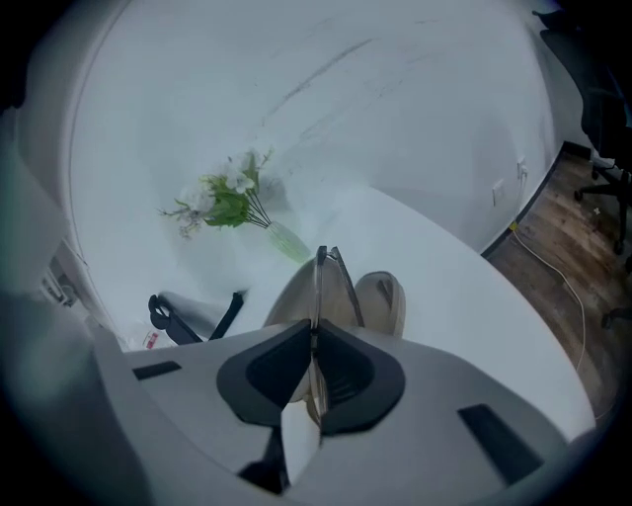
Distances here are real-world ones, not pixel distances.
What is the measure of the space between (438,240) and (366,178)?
280mm

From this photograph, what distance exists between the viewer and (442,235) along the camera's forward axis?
0.527 feet

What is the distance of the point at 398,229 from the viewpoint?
225 millimetres

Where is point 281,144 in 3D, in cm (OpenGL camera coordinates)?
(-8.6, 25.3, -31.5)

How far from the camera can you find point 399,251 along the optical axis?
7.98 inches

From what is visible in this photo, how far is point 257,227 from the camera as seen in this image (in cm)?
43.4

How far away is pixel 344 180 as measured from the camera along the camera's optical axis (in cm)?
37.5

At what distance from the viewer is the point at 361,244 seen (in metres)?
0.27

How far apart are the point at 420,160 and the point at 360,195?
21.3cm

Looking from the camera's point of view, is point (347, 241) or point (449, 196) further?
point (449, 196)

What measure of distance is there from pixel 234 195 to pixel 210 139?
20.9cm

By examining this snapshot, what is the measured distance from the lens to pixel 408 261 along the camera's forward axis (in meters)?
0.18

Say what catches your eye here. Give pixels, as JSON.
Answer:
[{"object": "glasses", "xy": [317, 288]}]

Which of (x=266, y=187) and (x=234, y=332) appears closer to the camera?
(x=266, y=187)

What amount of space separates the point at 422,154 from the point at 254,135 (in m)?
0.46

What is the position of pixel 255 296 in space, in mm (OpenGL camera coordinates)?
(-216, -167, -483)

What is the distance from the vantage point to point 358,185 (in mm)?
384

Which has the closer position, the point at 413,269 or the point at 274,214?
the point at 413,269
